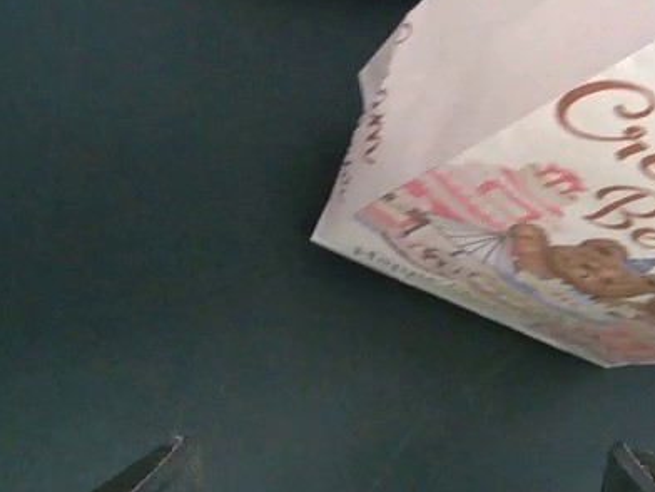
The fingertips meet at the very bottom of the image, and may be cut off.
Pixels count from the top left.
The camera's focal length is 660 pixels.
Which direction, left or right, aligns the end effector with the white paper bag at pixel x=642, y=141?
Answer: Right.
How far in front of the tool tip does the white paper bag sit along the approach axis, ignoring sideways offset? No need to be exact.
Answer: 4 in.
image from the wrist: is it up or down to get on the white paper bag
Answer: Up.
